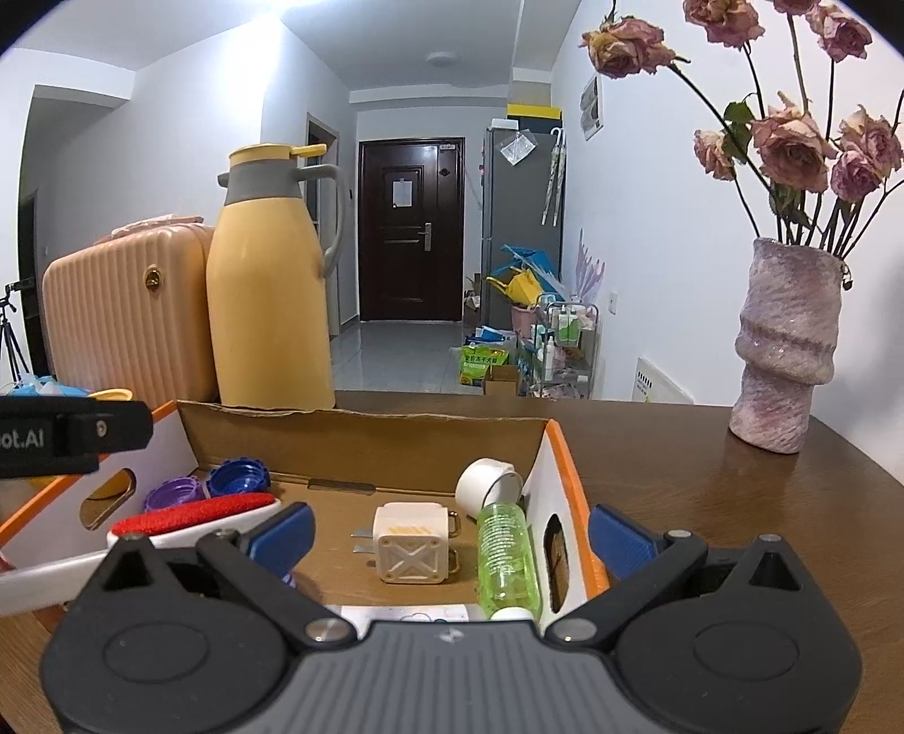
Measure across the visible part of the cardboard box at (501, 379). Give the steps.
Physical size ≈ 18.1 cm
Edges: (484, 379), (520, 381)
Size in pixels = sqrt((520 - 484)^2 + (381 - 379)^2) = 36 px
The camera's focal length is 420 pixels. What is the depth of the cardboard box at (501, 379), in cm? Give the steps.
Depth = focal length * physical size / size in pixels = 420 * 18.1 / 36 = 211.2 cm
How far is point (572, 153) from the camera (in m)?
2.244
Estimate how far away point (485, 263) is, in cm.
283.1
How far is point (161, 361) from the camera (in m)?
0.404
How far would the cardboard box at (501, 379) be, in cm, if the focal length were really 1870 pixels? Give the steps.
Depth = focal length * physical size / size in pixels = 1870 * 18.1 / 36 = 940.2 cm
